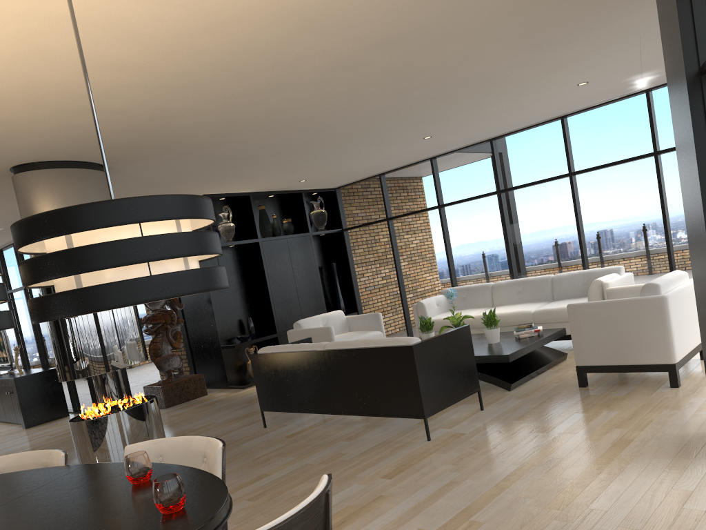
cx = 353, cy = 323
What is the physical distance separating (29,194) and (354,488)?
361 cm

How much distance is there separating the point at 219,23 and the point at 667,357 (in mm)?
4035

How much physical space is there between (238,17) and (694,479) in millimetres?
3323

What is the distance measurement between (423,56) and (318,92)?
84cm

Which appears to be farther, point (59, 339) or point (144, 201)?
point (59, 339)

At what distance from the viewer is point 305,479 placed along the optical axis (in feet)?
14.1

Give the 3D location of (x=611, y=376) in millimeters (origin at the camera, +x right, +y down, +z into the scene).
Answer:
(2356, 483, 5539)

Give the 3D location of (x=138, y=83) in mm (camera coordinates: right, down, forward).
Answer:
(-1300, -1457, 3696)

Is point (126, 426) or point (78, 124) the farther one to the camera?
point (126, 426)

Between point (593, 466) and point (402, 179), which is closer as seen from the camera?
point (593, 466)

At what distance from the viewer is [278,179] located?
823 centimetres

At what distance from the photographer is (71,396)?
9177 mm

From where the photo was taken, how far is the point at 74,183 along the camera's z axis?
5217 mm

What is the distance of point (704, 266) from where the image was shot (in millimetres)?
3244

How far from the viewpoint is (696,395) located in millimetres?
4555

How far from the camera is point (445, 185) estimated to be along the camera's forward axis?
877 cm

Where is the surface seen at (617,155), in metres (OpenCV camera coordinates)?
(3.10, -1.96, 7.13)

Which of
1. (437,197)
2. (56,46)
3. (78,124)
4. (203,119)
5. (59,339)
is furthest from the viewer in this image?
(437,197)

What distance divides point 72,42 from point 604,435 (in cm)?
388

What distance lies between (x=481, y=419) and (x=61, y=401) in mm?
6700

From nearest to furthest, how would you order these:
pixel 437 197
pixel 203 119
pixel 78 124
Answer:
pixel 78 124, pixel 203 119, pixel 437 197

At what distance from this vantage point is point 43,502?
2.24 metres

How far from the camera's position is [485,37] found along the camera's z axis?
404 centimetres
